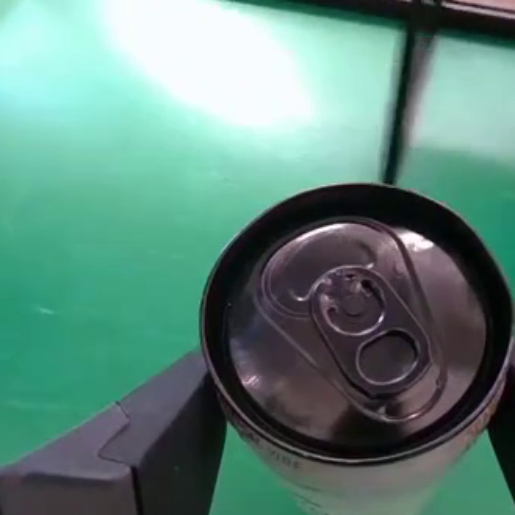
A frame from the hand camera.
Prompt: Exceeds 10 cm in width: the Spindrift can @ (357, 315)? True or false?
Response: false

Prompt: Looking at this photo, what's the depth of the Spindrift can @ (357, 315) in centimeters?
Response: 8.7 cm

